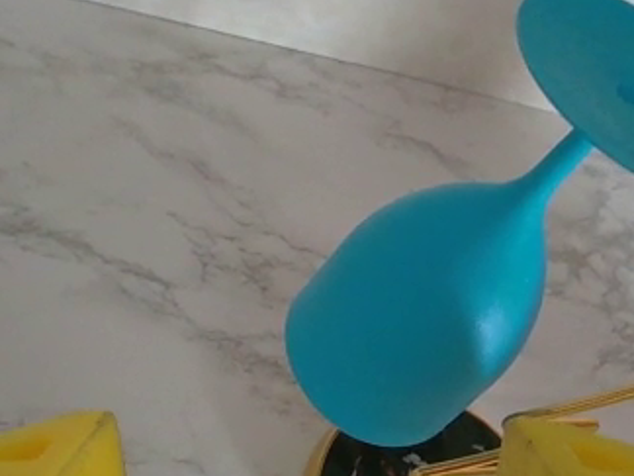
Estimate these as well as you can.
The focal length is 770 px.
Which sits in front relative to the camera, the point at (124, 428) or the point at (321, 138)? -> The point at (124, 428)
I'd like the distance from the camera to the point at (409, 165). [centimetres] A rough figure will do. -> 62 cm
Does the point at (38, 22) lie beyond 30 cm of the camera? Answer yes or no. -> Yes
